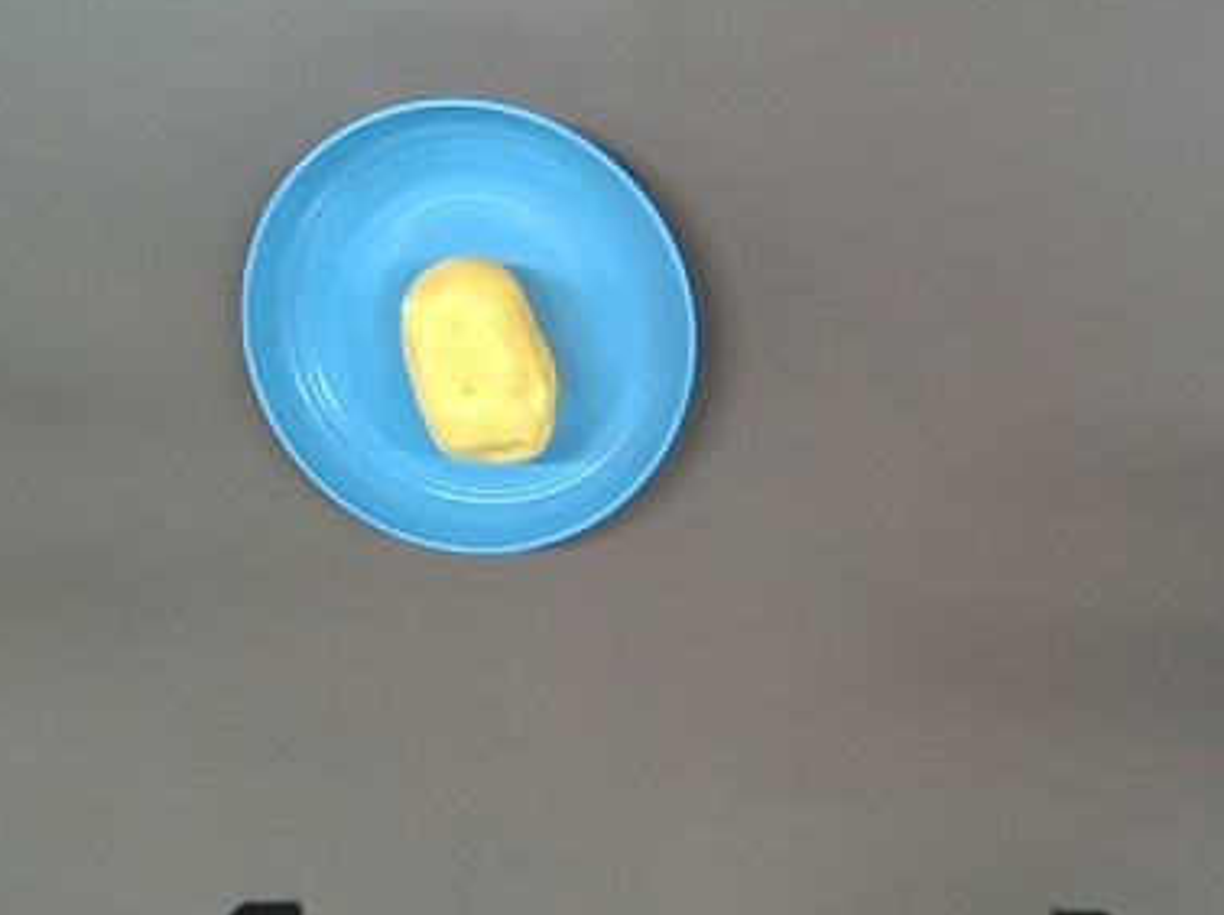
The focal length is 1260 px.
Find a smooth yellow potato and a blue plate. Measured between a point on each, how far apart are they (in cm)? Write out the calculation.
Smooth yellow potato: pixel (478, 361), depth ≈ 52.1 cm
Blue plate: pixel (413, 186), depth ≈ 54.5 cm
Difference across the image ≈ 8.6 cm
Depth difference = 54.5 - 52.1 = 2.4 cm
Distance = sqrt(difference across the image^2 + depth difference^2) = sqrt(8.6^2 + 2.4^2) = 8.9 cm
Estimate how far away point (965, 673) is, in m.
0.608
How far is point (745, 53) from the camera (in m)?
0.533
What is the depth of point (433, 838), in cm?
64.1
